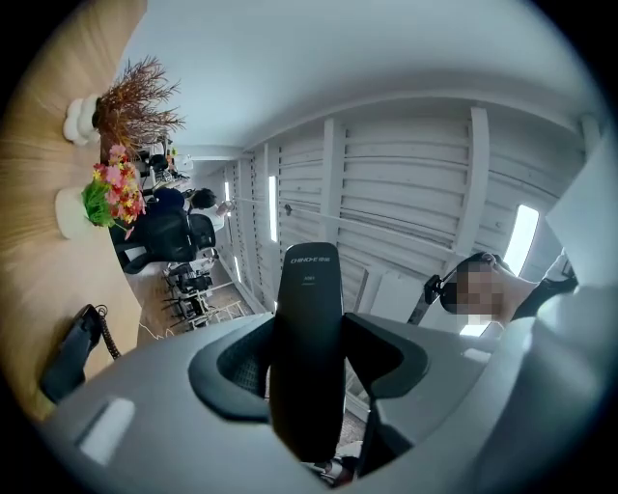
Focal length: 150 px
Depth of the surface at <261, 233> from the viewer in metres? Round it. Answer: Depth: 4.5 meters.
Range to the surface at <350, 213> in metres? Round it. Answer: The camera is 2.2 meters from the surface at <350, 213>.
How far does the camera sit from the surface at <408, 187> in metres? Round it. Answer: The camera is 1.5 meters from the surface at <408, 187>.
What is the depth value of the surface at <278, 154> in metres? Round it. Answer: It's roughly 3.0 meters from the lens.
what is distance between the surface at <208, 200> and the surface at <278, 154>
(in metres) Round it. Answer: I get 2.4 meters.
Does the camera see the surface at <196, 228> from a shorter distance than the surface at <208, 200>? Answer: Yes
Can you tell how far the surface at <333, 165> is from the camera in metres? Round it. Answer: Close to 1.8 meters.
